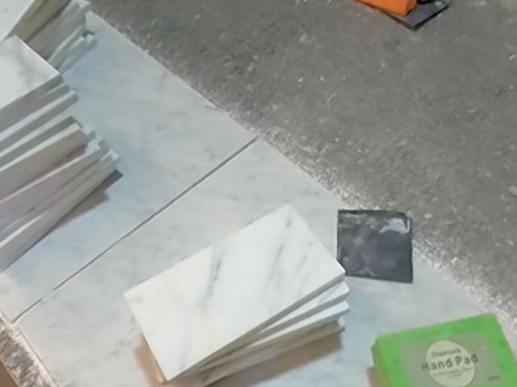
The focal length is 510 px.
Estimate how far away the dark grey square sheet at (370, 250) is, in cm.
48.2
